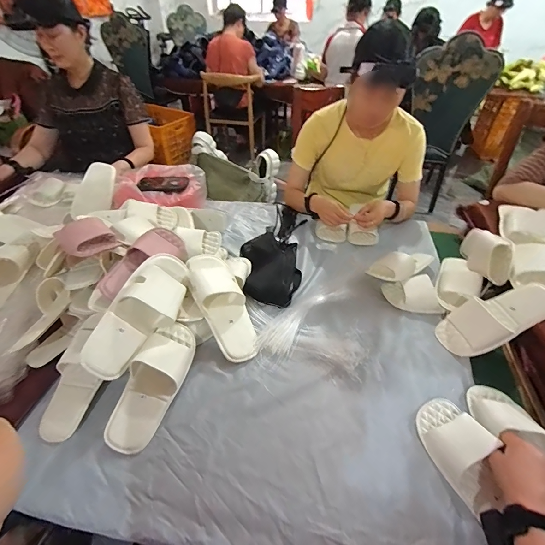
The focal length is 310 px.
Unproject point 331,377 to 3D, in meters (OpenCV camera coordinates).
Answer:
(0.120, 0.216, 0.638)

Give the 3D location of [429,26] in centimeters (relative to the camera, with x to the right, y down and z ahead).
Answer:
(98.0, -152.9, 194.0)

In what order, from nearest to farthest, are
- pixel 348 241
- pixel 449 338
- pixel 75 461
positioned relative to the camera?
pixel 75 461
pixel 449 338
pixel 348 241

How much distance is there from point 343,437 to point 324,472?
0.065 meters

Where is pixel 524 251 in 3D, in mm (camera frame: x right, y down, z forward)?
(589, -48, 729)

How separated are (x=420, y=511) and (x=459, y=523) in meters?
0.054

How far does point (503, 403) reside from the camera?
0.582 metres

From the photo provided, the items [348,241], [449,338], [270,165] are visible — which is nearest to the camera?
[449,338]

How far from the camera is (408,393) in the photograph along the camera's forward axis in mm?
620

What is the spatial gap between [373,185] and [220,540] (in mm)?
1063

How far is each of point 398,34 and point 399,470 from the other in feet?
3.068

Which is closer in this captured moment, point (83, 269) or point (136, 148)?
point (83, 269)

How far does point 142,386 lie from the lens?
605 millimetres

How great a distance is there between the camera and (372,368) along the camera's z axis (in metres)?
0.657

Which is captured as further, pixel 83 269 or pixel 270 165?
pixel 270 165

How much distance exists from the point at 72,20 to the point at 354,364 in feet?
5.084

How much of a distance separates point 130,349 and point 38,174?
1052 mm

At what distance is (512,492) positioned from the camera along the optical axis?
43.4 cm

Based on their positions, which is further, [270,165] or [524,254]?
[270,165]

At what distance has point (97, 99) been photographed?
4.349ft

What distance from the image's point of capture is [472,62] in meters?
1.634

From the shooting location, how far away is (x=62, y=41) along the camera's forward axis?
1.161m

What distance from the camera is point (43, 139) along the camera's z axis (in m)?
1.381
